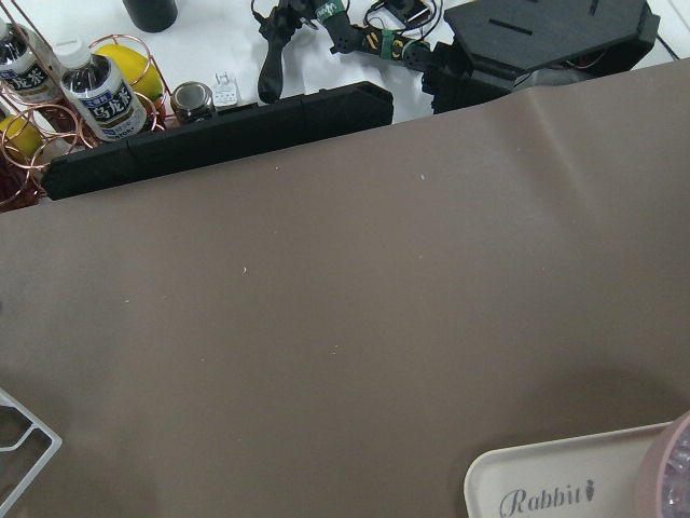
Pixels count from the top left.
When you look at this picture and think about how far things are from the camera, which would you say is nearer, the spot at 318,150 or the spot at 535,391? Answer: spot at 535,391
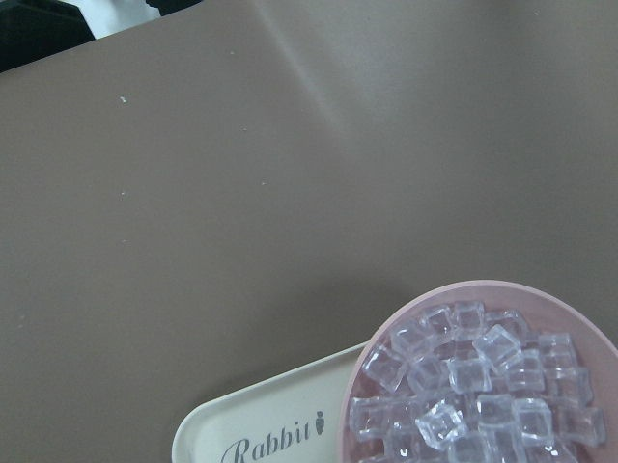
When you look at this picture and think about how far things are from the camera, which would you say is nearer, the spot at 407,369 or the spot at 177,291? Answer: spot at 407,369
